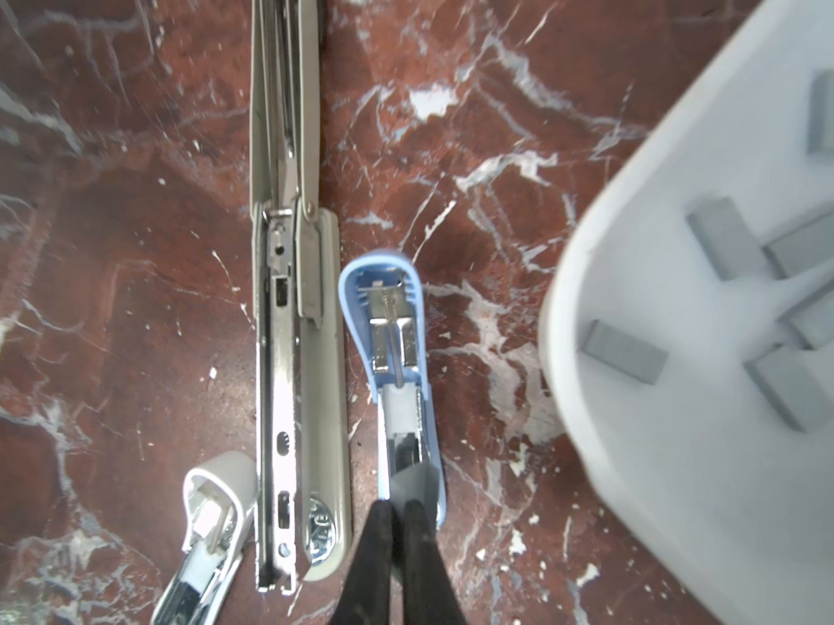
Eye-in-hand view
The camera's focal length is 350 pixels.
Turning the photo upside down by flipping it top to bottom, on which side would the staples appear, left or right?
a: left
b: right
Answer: b
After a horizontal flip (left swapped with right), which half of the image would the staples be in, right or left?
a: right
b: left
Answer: b
